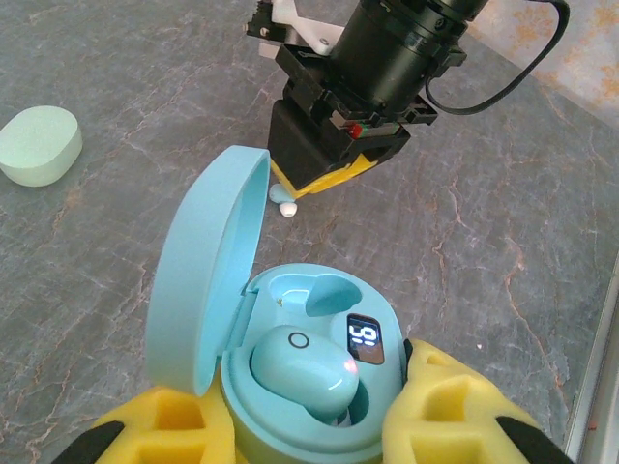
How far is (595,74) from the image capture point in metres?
0.533

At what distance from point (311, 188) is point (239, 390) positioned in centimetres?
20.1

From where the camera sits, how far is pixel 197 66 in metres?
0.365

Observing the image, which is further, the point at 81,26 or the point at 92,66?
the point at 81,26

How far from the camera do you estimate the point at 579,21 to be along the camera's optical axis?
1.677ft

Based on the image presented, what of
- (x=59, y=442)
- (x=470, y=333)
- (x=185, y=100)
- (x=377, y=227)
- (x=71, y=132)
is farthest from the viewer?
(x=185, y=100)

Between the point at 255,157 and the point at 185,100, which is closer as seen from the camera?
the point at 255,157

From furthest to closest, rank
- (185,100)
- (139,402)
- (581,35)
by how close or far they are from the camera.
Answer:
(581,35)
(185,100)
(139,402)

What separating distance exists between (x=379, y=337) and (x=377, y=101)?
6.29 inches

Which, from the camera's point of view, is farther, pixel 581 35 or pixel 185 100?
pixel 581 35

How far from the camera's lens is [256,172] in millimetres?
91

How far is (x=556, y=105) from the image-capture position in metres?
0.502

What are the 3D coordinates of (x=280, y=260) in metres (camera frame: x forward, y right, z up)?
(0.275, -0.018, -0.020)

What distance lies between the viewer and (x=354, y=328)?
9.0 cm

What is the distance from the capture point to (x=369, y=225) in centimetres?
31.3

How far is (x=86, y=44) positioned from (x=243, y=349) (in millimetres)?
377

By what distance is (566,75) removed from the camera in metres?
0.553

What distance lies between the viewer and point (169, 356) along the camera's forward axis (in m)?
0.061

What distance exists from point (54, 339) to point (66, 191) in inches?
4.10

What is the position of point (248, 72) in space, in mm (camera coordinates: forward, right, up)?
(377, -56, 159)

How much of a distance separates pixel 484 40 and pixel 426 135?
1.051ft

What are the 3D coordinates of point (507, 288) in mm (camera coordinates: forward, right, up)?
(314, 168, -46)

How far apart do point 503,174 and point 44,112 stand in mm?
410
